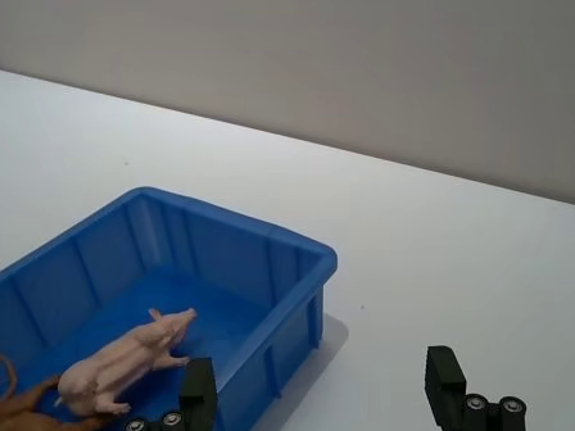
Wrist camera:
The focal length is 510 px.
Q1. If you measured from the camera, how much farther would the box @ (x=245, y=228) be than the pig @ (x=122, y=359)? [millimeters]
A1. 49

Q2. If you measured from the camera, how much farther would point (x=5, y=68) be than point (x=67, y=132)? [millimeters]
A2. 221

Q3. If you measured from the camera, how much farther would point (x=87, y=123) be than point (x=189, y=411)? [millimeters]
A3. 517

Q4. If you measured from the camera, how much farther would point (x=475, y=87) be than point (x=248, y=244)? [millimeters]
A4. 118

Q5. Depth estimate for point (x=4, y=257), please. [millimeters]
A5. 454

Q6. How far from the box @ (x=245, y=228) is the pig @ (x=122, y=359)? [millimeters]
A6. 113

